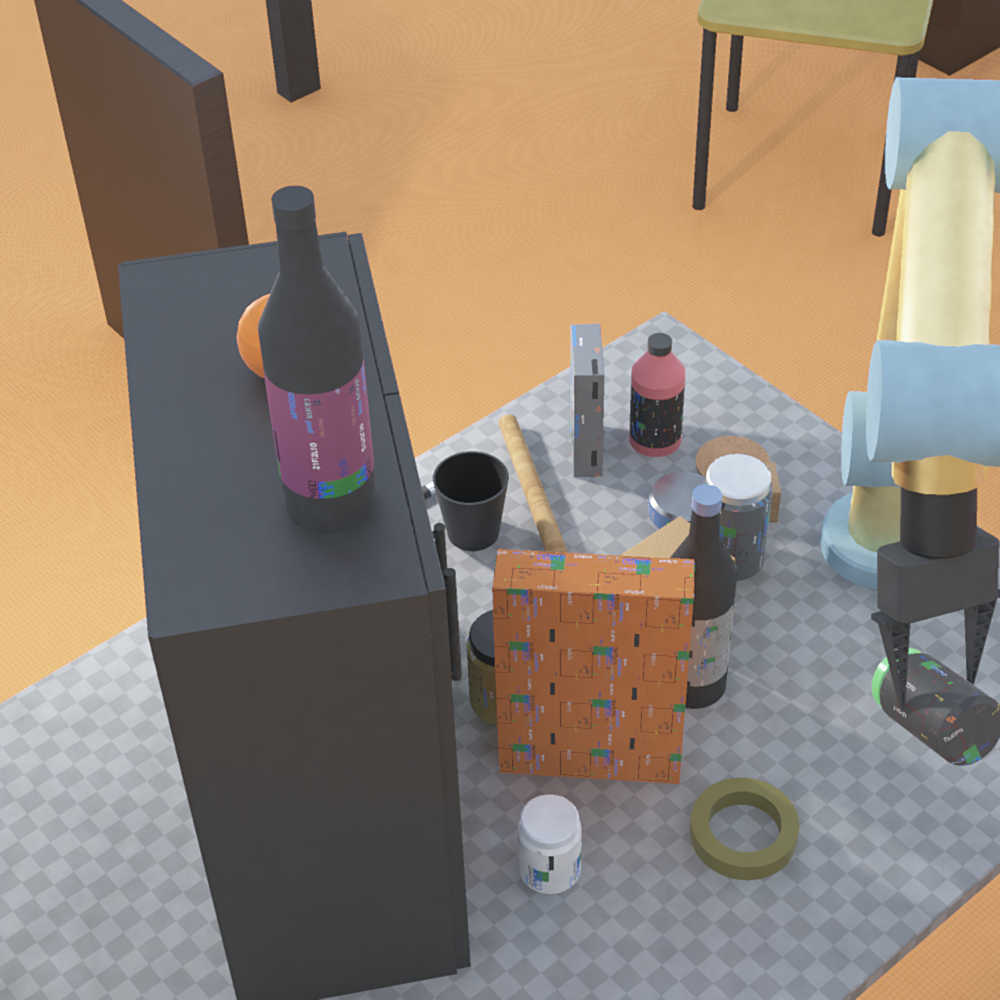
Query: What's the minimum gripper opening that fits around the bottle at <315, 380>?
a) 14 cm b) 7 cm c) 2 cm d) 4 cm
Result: b
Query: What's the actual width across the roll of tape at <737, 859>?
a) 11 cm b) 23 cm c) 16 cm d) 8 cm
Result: a
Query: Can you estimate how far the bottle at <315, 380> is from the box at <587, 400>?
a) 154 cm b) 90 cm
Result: b
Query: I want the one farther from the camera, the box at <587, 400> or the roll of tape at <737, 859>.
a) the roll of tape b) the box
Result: b
